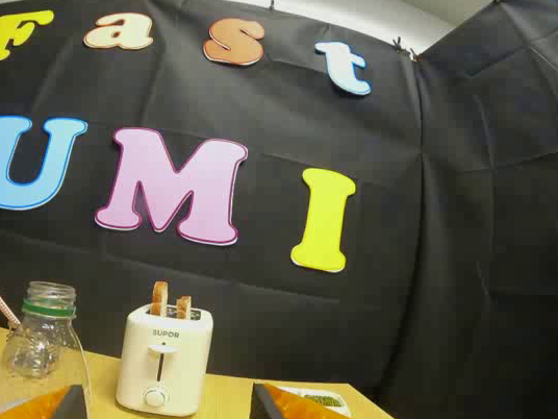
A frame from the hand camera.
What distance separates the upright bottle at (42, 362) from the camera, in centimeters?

Roughly 14.6cm.

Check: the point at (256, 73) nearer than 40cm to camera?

nope

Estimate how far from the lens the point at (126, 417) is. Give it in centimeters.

The camera is 34.2cm from the point at (126, 417).

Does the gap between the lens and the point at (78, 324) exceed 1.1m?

nope

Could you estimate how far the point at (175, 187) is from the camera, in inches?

It's roughly 32.3in from the lens.

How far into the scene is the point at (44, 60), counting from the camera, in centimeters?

The depth is 83.7cm.

